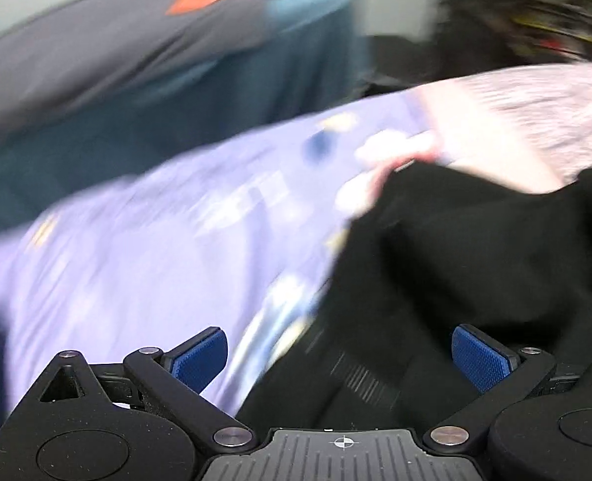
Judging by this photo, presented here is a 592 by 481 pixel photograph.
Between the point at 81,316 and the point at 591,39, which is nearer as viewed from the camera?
the point at 81,316

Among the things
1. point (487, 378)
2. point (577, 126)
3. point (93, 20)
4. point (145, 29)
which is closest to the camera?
point (487, 378)

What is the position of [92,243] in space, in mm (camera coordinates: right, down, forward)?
(-218, 3, 349)

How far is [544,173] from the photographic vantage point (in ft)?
1.076

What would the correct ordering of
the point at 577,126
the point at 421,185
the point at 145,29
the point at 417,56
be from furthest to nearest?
the point at 417,56
the point at 145,29
the point at 577,126
the point at 421,185

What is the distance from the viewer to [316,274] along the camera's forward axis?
1.023 ft

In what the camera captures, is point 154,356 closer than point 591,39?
Yes

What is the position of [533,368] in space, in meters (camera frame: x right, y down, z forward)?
(0.062, 0.034, 0.078)

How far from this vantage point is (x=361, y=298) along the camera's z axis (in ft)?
0.858

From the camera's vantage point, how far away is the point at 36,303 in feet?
1.024

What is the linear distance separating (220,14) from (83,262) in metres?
0.482

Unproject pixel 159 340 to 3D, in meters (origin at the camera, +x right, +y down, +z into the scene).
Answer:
(-0.118, 0.084, 0.291)

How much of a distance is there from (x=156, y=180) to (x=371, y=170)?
0.236 m

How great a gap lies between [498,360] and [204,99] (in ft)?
2.272

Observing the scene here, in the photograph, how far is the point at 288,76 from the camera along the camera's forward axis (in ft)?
2.251

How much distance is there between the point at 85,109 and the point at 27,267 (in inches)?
17.61

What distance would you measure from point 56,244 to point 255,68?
46.4 cm

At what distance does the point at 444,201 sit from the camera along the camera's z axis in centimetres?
28.3

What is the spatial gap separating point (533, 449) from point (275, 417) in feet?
0.623

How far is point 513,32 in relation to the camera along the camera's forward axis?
2.277ft

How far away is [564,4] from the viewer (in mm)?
590

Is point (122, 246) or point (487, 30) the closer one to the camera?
point (122, 246)

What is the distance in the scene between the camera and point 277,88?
2.282 ft
